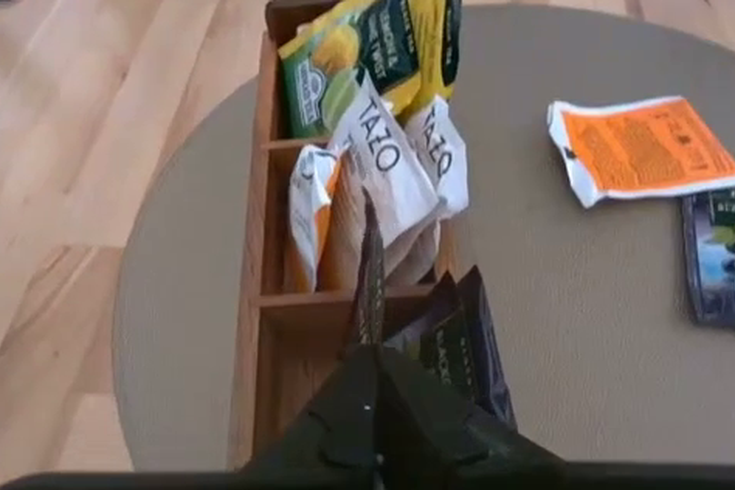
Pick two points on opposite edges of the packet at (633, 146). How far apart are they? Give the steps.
Physical size ≈ 7.6 cm
Edges: (562, 155), (715, 136)
Size in pixels = √((715 - 562)² + (155 - 136)²) = 154 px
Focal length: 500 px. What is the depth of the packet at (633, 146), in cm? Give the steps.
Distance = focal length × physical size / size in pixels = 500 × 7.6 / 154 = 24.7 cm
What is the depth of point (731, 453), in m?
0.178
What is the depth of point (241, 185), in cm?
27.1
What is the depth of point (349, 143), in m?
0.191
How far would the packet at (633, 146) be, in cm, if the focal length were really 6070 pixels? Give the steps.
Distance = focal length × physical size / size in pixels = 6070 × 7.6 / 154 = 299.6 cm
